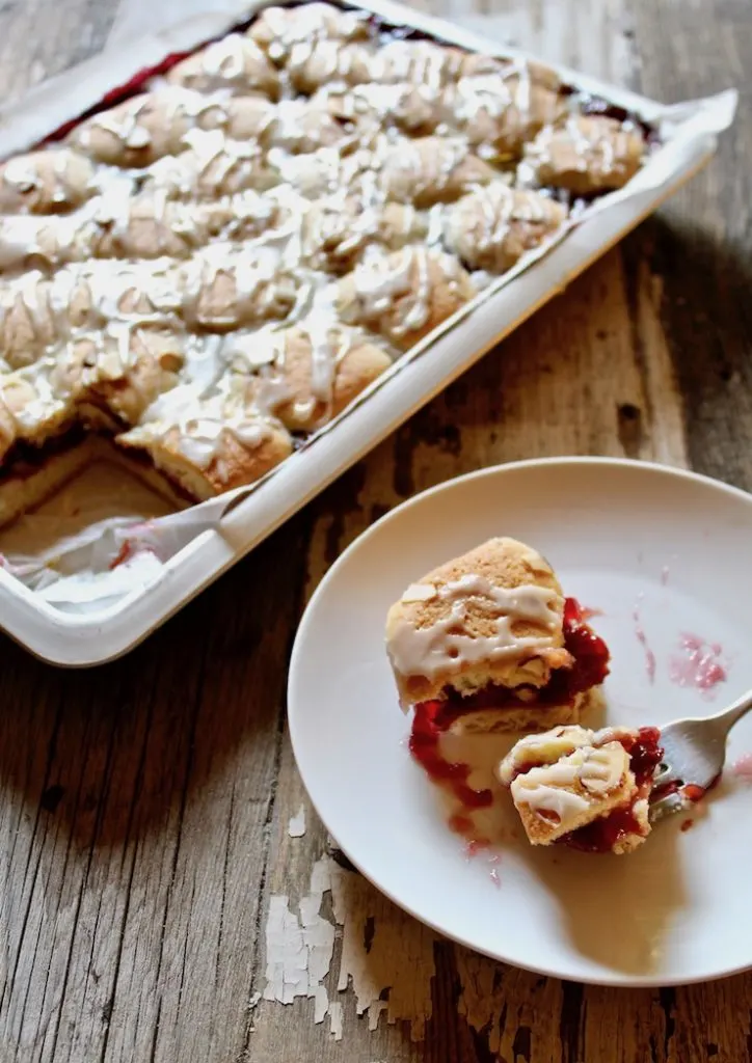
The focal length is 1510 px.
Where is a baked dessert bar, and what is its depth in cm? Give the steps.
Position in the image: (492, 645)
Endpoints: (386, 621), (608, 670)
Apparent span = sqrt((608 - 386)**2 + (670 - 621)**2) = 227 px
Actual span ~ 8.5 cm
Depth = focal length * actual span / apparent span = 1510 * 8.5 / 227 = 56.5 cm
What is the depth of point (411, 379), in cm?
65.8
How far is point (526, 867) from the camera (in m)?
0.542
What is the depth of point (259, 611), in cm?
64.9
